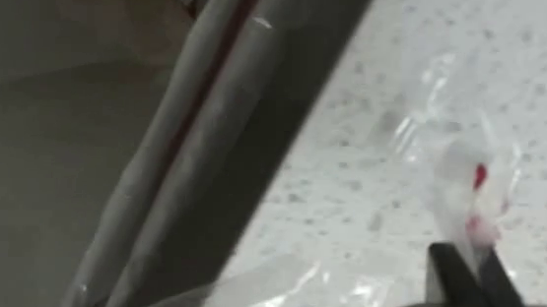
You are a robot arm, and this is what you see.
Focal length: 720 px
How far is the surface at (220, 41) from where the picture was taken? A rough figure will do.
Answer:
43 cm.
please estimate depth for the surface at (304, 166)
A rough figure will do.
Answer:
22 cm.
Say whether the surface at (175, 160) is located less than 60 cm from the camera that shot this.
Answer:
Yep.
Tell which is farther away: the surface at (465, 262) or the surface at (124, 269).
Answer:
The surface at (124, 269).
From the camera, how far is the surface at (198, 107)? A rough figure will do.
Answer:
45 cm.
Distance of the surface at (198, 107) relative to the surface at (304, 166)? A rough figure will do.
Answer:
24 cm.
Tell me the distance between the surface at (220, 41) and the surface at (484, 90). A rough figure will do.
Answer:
24 cm.
